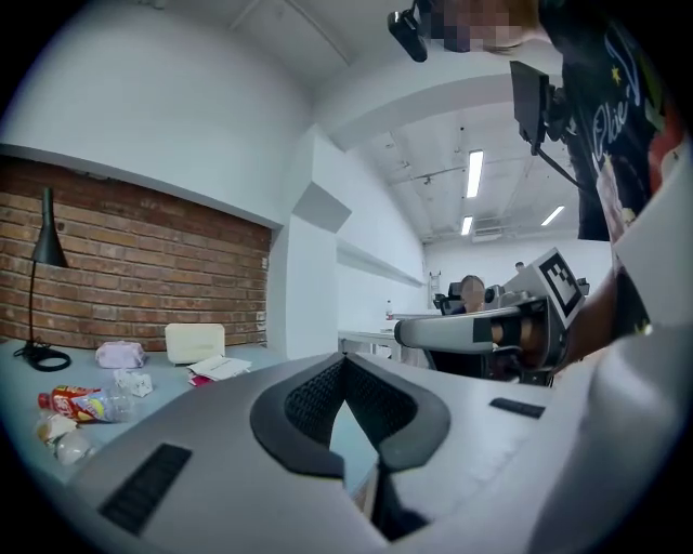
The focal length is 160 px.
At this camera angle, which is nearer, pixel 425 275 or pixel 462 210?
pixel 462 210

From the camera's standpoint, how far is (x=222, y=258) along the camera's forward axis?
27.09 inches

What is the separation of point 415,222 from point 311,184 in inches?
156.83

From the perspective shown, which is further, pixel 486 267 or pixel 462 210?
pixel 486 267

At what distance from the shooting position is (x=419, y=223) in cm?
415.1

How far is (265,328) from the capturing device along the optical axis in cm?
84.2

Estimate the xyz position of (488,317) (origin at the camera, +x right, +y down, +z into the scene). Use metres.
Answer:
(0.099, 0.031, 0.088)

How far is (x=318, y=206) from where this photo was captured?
2.986 feet

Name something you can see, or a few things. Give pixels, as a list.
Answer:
- red-label bottle (81, 404)

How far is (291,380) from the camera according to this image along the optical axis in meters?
0.071

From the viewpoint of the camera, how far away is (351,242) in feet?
4.720

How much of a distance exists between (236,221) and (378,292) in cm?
180.8

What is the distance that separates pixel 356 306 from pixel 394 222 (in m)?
1.771

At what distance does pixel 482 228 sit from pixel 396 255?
11.684 ft

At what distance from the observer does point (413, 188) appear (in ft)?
9.245

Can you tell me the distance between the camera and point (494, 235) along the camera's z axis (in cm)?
376.8

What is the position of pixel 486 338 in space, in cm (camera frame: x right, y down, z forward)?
(9.6, 4.4, 8.5)

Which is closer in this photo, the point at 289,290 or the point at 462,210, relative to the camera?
the point at 289,290
